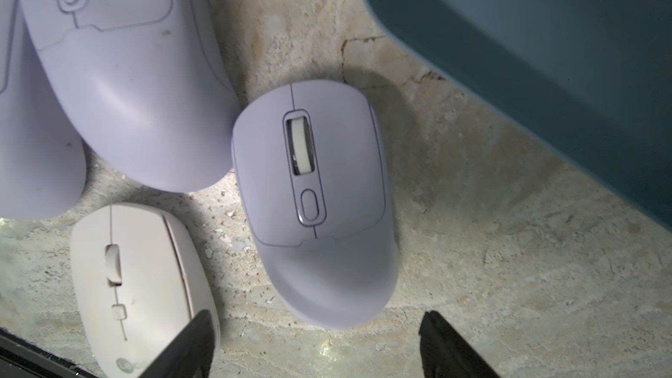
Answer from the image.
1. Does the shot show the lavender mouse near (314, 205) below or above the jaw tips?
above
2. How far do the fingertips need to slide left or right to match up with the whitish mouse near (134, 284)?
left: 3.1 inches
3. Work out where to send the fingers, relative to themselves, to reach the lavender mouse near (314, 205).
right: 0.0 inches / up: 1.1 inches / forward: 1.0 inches
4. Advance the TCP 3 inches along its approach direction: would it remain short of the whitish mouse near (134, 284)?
no
